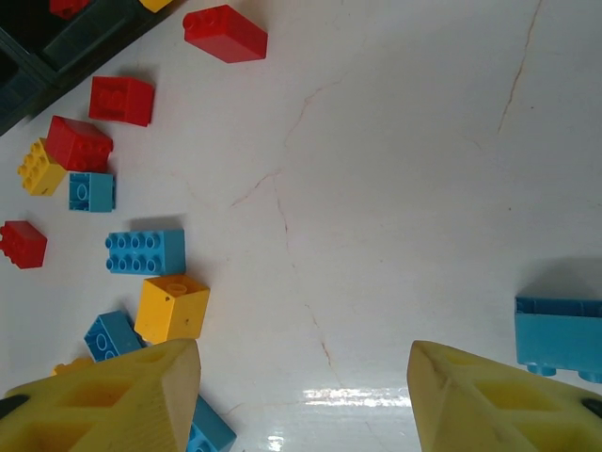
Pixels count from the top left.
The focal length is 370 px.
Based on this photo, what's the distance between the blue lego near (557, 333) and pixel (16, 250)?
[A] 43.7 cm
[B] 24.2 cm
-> [A] 43.7 cm
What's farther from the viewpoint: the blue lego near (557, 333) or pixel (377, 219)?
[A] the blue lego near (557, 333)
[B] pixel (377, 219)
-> [B] pixel (377, 219)
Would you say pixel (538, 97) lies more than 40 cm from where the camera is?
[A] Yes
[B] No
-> [B] No
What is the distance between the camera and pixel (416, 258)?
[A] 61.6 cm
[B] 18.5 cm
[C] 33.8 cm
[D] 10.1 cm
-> [B] 18.5 cm
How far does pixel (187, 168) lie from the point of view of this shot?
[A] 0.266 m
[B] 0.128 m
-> [A] 0.266 m
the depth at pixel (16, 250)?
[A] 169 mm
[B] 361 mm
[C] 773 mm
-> [B] 361 mm
